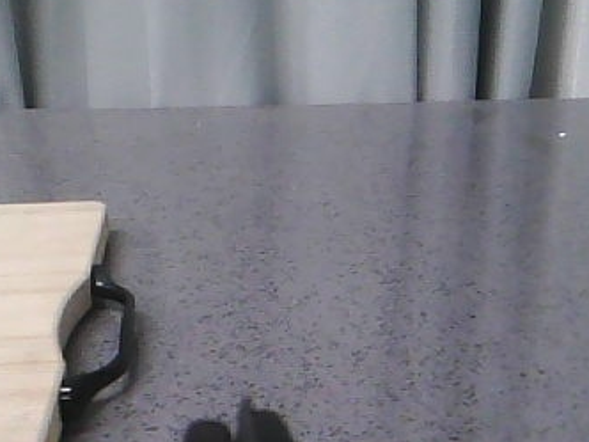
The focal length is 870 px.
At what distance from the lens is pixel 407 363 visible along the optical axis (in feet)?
1.10

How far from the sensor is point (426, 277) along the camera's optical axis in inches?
16.26

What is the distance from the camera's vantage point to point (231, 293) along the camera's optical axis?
39.5 centimetres

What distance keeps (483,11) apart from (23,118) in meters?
0.40

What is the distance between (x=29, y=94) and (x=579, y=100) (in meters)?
0.48

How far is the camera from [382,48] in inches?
29.44

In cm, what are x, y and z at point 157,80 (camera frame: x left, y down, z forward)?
(12.0, -12.2, 75.5)

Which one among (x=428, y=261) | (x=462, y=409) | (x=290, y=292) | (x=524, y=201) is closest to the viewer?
(x=462, y=409)

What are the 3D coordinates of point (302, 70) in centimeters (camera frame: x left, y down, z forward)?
(-0.7, -13.2, 76.7)

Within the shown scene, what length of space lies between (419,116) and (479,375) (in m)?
0.41

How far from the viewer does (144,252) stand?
44.2cm

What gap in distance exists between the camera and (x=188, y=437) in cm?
10.4

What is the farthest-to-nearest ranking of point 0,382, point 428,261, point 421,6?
point 421,6
point 428,261
point 0,382

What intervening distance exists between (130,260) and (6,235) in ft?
0.20

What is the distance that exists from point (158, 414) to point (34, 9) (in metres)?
0.54

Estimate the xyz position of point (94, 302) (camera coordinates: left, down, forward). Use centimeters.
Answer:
(9.0, 3.7, 38.4)

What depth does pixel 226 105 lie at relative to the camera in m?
0.77

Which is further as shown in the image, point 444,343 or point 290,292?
point 290,292

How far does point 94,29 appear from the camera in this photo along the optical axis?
2.494ft

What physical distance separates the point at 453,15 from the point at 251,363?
489 millimetres

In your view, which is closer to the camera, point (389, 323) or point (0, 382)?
point (0, 382)

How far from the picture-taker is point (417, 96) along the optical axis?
773 mm

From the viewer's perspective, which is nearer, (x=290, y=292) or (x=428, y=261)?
(x=290, y=292)
